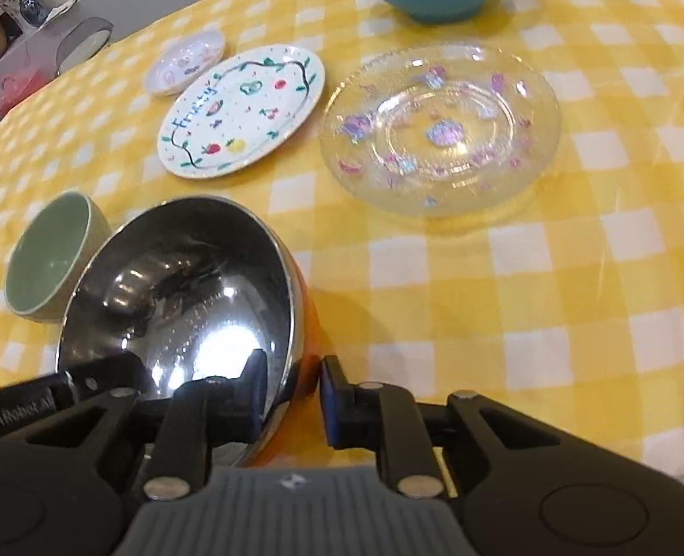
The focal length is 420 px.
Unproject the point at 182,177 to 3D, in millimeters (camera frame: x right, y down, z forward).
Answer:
(-113, -72, 289)

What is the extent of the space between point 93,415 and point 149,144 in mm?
309

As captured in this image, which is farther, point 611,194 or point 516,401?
point 611,194

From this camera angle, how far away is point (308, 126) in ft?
0.894

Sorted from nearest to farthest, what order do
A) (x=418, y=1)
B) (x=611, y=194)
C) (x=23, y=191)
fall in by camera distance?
(x=611, y=194) < (x=418, y=1) < (x=23, y=191)

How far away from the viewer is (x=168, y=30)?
44.1 cm

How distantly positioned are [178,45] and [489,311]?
1.290 feet

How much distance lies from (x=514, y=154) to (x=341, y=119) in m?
0.109

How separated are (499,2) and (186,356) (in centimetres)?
33.6

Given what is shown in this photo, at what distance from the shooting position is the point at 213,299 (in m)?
0.179

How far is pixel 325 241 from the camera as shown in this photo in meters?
0.228

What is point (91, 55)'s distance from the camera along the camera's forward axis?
3.723 feet

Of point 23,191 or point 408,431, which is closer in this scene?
point 408,431

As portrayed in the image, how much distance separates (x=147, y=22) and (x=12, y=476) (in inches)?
74.63

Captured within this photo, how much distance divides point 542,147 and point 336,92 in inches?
5.15

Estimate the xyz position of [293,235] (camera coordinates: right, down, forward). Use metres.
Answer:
(-0.026, -0.023, 0.236)

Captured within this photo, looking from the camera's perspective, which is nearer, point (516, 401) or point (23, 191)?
point (516, 401)

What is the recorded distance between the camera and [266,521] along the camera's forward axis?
0.163 ft

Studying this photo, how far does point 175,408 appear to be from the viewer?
81 millimetres

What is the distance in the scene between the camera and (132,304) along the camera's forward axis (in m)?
0.171

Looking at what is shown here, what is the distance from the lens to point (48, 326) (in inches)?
10.61

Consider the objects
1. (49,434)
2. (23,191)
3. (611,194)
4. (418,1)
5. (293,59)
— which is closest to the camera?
(49,434)

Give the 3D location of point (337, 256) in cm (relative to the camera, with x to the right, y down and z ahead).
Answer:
(-0.2, -1.1, 22.2)
